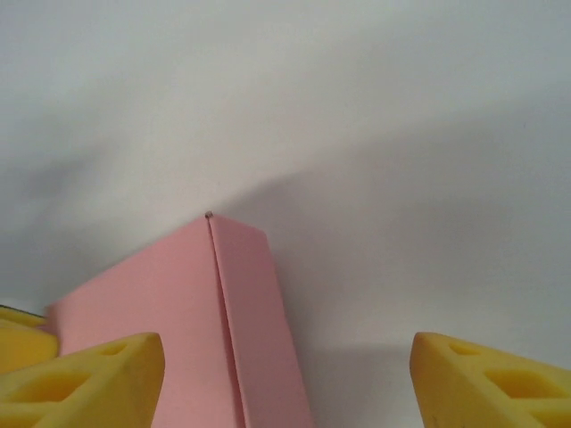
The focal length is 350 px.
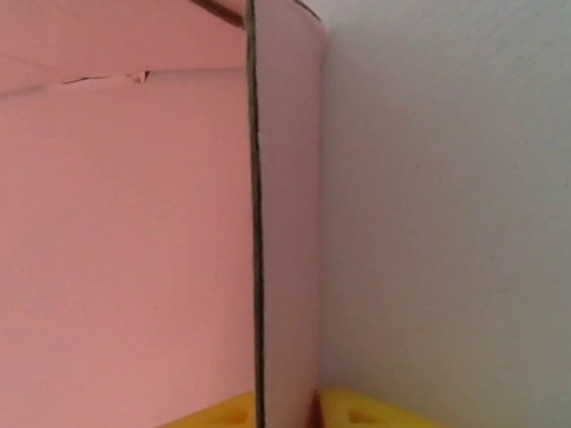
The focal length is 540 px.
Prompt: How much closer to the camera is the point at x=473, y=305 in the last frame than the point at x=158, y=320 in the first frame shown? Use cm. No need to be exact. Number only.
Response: 8

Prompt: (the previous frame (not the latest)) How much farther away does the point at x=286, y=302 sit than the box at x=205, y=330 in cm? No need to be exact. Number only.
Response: 4

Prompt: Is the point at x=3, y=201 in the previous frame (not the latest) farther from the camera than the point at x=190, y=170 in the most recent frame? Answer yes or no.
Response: yes

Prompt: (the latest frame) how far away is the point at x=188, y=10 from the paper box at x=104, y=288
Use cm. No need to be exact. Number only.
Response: 7

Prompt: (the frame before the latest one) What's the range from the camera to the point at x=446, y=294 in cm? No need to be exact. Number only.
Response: 15

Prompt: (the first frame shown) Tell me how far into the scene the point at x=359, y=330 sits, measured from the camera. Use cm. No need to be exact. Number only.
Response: 17

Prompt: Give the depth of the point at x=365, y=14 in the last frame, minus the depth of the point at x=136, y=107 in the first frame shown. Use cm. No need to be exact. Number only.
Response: -20

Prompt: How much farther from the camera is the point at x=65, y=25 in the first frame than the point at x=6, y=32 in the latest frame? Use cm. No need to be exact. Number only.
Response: 30

